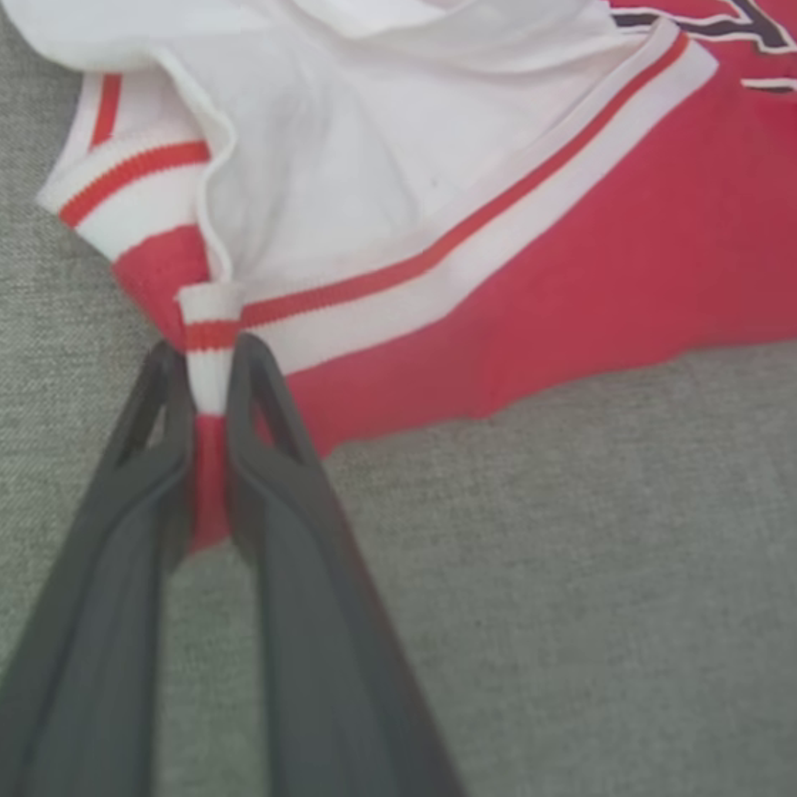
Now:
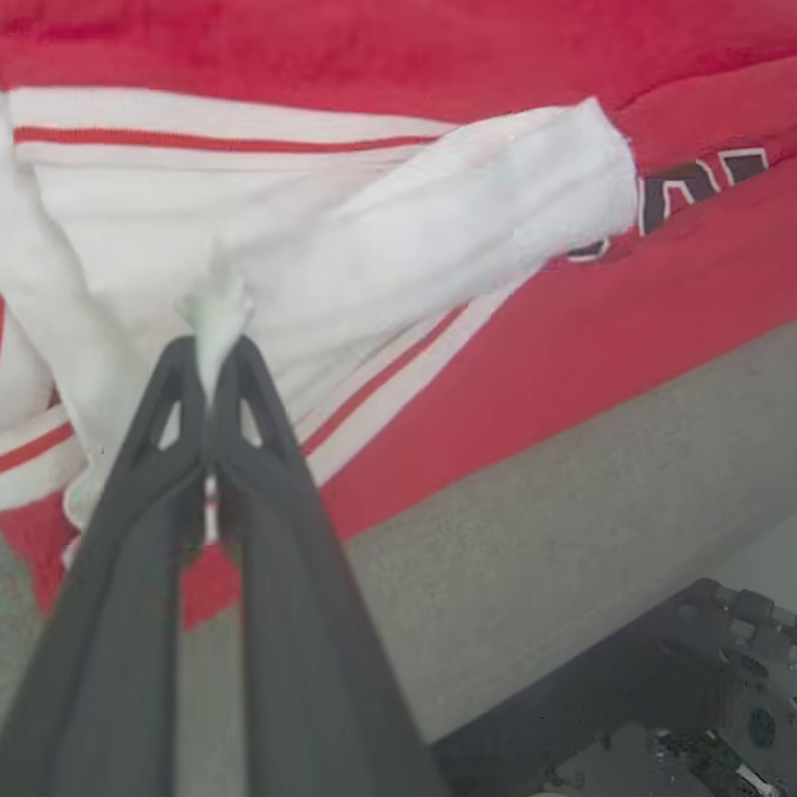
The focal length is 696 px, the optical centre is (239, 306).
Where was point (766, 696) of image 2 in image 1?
out of view
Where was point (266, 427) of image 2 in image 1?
on the gripper
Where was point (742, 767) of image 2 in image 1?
out of view
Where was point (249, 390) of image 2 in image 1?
on the gripper
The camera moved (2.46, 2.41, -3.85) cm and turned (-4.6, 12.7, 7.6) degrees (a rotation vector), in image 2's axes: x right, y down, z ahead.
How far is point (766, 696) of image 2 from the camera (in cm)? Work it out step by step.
Match in image 1: out of view, so can't triangulate
Estimated depth: about 44.9 cm
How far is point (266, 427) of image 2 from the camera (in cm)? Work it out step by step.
Match in image 1: it moves with the camera, so can't triangulate
Estimated depth: about 8.7 cm
